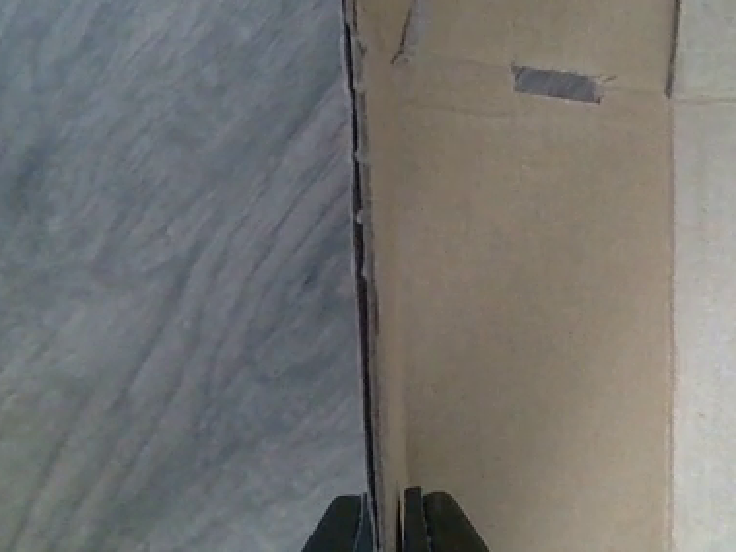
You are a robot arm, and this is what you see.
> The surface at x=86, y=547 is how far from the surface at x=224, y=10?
223 mm
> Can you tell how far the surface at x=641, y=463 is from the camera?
189 mm
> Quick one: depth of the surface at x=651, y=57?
181 mm
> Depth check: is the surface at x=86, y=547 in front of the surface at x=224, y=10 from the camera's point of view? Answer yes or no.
No
